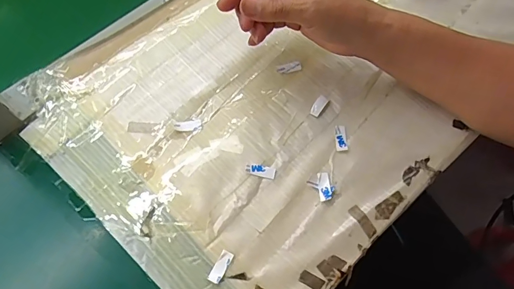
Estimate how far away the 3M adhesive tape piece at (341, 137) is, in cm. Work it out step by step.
Edges: (338, 125), (342, 151)
Real size ≈ 2.5 cm
Apparent size = sqrt((342 - 338)^2 + (151 - 125)^2) = 26 px
Focal length ≈ 400 px
Depth = focal length * real size / apparent size = 400 * 2.5 / 26 = 38.5 cm
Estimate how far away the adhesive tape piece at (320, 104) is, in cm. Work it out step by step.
Edges: (325, 96), (312, 115)
Real size ≈ 2.2 cm
Apparent size = sqrt((325 - 312)^2 + (115 - 96)^2) = 23 px
Depth = focal length * real size / apparent size = 400 * 2.2 / 23 = 38.3 cm
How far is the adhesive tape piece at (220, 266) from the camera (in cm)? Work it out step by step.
Edges: (229, 251), (212, 282)
Real size ≈ 2.9 cm
Apparent size = sqrt((229 - 212)^2 + (282 - 251)^2) = 35 px
Depth = focal length * real size / apparent size = 400 * 2.9 / 35 = 33.1 cm
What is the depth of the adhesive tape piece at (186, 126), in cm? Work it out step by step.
Edges: (173, 127), (202, 123)
Real size ≈ 2.7 cm
Apparent size = sqrt((202 - 173)^2 + (127 - 123)^2) = 29 px
Depth = focal length * real size / apparent size = 400 * 2.7 / 29 = 37.2 cm
